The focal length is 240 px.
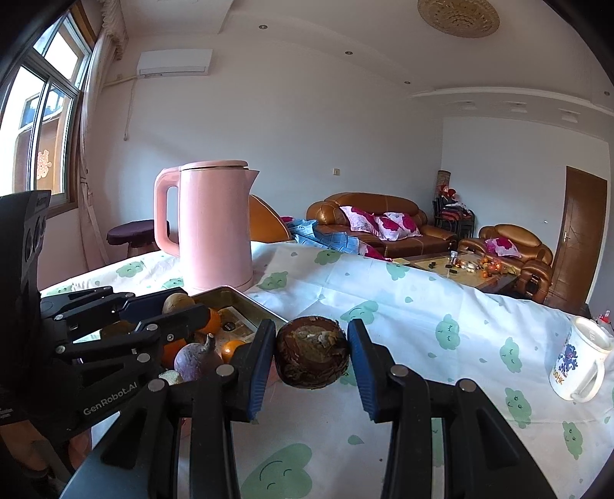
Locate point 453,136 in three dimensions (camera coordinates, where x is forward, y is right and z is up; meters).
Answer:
(3.461, 2.791, 2.481)

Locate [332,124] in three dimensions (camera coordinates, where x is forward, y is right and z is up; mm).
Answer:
(2606, 288, 1767)

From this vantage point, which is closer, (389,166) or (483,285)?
(483,285)

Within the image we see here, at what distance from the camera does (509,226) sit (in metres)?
2.638

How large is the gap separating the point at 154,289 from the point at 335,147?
2886 millimetres

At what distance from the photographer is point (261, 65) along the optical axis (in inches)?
75.67

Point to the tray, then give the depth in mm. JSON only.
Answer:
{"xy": [245, 297], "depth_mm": 300}

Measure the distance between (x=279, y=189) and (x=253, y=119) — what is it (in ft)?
2.853

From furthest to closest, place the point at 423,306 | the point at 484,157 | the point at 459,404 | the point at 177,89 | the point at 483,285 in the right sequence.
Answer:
the point at 484,157, the point at 177,89, the point at 483,285, the point at 423,306, the point at 459,404

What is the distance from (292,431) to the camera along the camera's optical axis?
6.65 inches

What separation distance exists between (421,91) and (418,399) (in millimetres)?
4480

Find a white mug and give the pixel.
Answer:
(579, 359)

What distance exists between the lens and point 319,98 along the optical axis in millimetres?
2400

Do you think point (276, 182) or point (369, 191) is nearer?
point (276, 182)

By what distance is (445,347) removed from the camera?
285 mm

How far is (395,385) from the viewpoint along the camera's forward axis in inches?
2.77

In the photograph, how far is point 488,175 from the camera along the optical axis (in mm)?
3027

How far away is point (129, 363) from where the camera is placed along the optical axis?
0.078m

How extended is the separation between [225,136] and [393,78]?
107.59 inches

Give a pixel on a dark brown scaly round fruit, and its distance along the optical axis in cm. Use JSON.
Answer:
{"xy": [313, 351], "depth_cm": 10.4}
